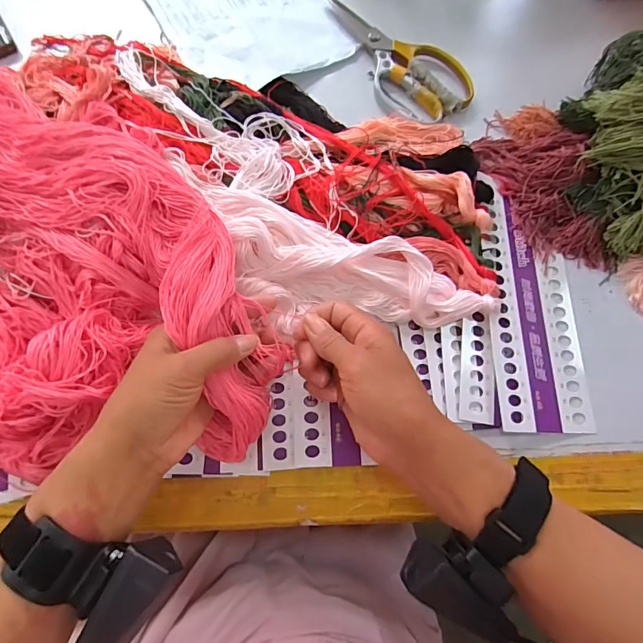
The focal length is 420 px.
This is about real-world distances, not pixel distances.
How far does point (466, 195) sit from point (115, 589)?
0.396 m

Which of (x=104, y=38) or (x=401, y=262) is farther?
(x=104, y=38)

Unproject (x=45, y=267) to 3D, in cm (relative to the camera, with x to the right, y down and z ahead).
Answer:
(-22.0, -4.3, 32.2)

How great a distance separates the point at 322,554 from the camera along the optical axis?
16.39 inches

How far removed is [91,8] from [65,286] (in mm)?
396

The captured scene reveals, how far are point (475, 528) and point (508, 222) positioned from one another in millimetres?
277

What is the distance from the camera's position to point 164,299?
290 mm

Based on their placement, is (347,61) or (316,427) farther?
(347,61)

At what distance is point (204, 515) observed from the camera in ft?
1.109

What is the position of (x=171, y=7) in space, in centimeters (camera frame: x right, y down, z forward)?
(-18.0, -37.6, 47.8)

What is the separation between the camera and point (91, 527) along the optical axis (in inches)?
9.82

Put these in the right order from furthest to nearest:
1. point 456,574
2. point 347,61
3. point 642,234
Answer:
1. point 347,61
2. point 642,234
3. point 456,574

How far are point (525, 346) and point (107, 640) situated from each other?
0.367 metres

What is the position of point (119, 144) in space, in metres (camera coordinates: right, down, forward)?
(-0.168, -0.147, 0.334)

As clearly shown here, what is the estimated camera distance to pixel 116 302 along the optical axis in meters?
0.331

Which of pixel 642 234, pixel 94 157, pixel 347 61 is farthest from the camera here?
pixel 347 61

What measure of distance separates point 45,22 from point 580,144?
61.2 centimetres

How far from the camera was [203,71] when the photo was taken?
451 millimetres

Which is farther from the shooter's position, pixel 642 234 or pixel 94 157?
pixel 642 234

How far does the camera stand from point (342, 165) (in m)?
0.391

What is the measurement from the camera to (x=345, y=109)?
447 mm

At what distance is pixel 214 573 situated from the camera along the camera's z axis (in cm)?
39.0

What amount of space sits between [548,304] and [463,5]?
42.8 centimetres
